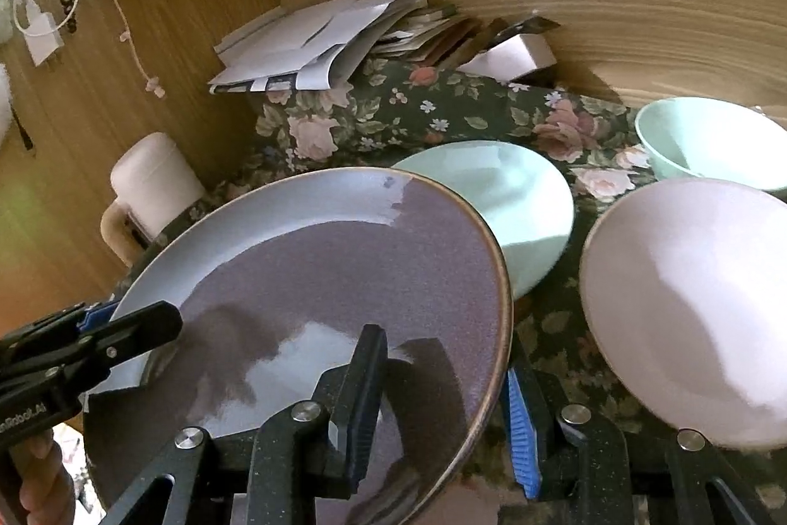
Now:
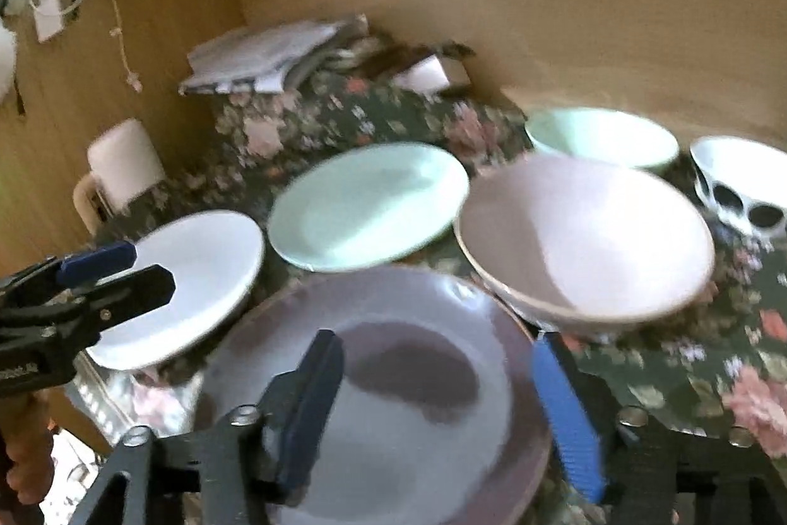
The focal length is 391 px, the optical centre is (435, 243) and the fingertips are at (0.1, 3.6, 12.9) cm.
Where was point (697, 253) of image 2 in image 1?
out of view
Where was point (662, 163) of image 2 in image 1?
out of view
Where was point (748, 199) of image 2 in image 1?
out of view
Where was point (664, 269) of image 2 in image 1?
out of view
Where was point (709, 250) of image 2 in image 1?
out of view
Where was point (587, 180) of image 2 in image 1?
[727, 212]
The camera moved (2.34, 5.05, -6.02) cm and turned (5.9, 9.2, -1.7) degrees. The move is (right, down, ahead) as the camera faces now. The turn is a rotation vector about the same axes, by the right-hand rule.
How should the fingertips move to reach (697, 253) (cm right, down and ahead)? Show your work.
In image 1: out of view, so can't triangulate
Depth by eye ~ 18.5 cm
Right of the camera ~ 14.8 cm
Down from the camera ~ 0.6 cm
From the fingertips = (right, down, depth) - fingertips = (14.8, 0.6, 18.5) - (0.1, 3.6, 12.9) = (14.7, -3.0, 5.6) cm
Would closing now pinch that exact spot? no
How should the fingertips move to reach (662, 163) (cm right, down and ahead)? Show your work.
In image 1: out of view, so can't triangulate
Depth by eye ~ 26.8 cm
Right of the camera ~ 18.1 cm
Down from the camera ~ -6.4 cm
From the fingertips = (right, down, depth) - fingertips = (18.1, -6.4, 26.8) - (0.1, 3.6, 12.9) = (18.0, -10.0, 13.9) cm
Would closing now pinch that exact spot? no
